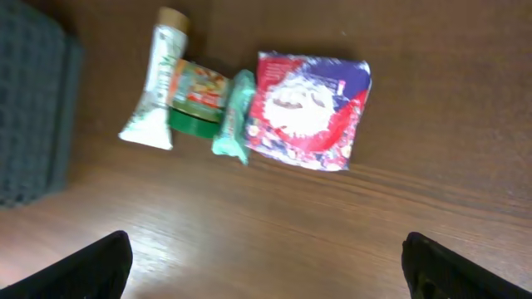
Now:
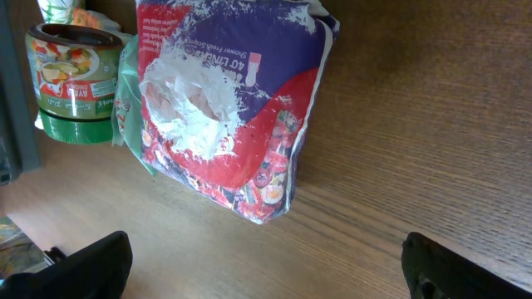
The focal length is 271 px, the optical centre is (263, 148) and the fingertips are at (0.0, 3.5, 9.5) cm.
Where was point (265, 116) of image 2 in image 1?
[347, 109]
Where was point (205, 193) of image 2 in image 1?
[298, 159]
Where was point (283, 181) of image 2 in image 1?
[352, 144]
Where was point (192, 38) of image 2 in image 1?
[307, 72]
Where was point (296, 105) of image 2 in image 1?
[360, 104]
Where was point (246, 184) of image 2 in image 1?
[332, 147]
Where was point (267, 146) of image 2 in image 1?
[346, 124]
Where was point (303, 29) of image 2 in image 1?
[366, 72]
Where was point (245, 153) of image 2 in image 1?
[334, 128]
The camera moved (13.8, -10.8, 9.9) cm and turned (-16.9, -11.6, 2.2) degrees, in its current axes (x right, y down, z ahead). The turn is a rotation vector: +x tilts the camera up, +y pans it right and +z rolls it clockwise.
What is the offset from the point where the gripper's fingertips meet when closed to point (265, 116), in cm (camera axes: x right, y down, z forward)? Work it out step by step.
In image 1: (347, 109)
Lens distortion: small
Corrected for the turn = (347, 109) rotated by (16.9, 11.6, -2.2) degrees = (421, 7)
Parallax in x = 421 - 265 = 156 px
Pixels from centre = 421 - 263 = 158 px
Depth = (focal length × move right - pixels from centre × move ahead) / parallax = (271 × 13.8 - 158 × 9.9) / 156 = (3739.8 - 1564.2) / 156 = 2175.6 / 156 = 13.9 cm
Right of the camera = (x - centre x) × depth / focal length = (265 - 263) × 13.9 / 271 = 0.1 cm
Down from the camera = (y - centre y) × depth / focal length = (116 - 148) × 13.9 / 271 = -1.6 cm
From the fingertips = (right, down, depth) - fingertips = (0.1, -1.6, 13.9) - (0.0, 3.5, 9.5) = (0.1, -5.1, 4.4) cm
Would the fingertips close on that exact spot? no
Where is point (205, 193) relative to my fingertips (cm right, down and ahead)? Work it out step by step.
In image 1: (298, 159)
Lens distortion: small
Corrected for the turn = (298, 159) rotated by (16.9, 11.6, -2.2) degrees = (358, 73)
Parallax in x = 358 - 205 = 153 px
Pixels from centre = 358 - 263 = 95 px
Depth = (focal length × move right - pixels from centre × move ahead) / parallax = (271 × 13.8 - 95 × 9.9) / 153 = (3739.8 - 940.5) / 153 = 2799.3 / 153 = 18.3 cm
Right of the camera = (x - centre x) × depth / focal length = (205 - 263) × 18.3 / 271 = -3.9 cm
Down from the camera = (y - centre y) × depth / focal length = (193 - 148) × 18.3 / 271 = 3.0 cm
From the fingertips = (right, down, depth) - fingertips = (-3.9, 3.0, 18.3) - (0.0, 3.5, 9.5) = (-3.9, -0.5, 8.8) cm
Would the fingertips close on that exact spot? no
